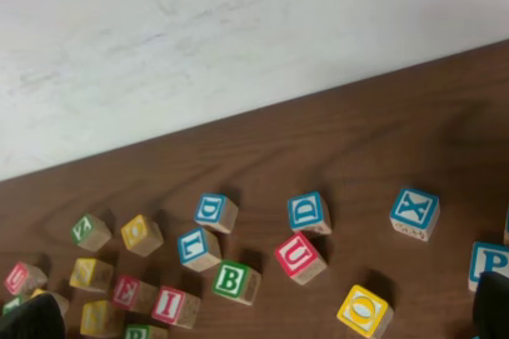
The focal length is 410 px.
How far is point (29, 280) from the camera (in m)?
0.487
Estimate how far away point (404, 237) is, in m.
0.348
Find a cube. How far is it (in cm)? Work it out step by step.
Location: (300, 259)
Edges: (286, 241), (312, 276)
Size in the image = sqrt((312 - 286)^2 + (276 - 241)^2) = 44 px
True size ≈ 3.8 cm
Depth = focal length * true size / size in the image = 410 * 3.8 / 44 = 35.4 cm
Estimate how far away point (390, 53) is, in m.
0.412
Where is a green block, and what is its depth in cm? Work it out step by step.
Location: (230, 282)
Edges: (226, 295), (236, 263)
Size in the image = sqrt((236 - 226)^2 + (295 - 263)^2) = 34 px
True size ≈ 2.9 cm
Depth = focal length * true size / size in the image = 410 * 2.9 / 34 = 35.0 cm
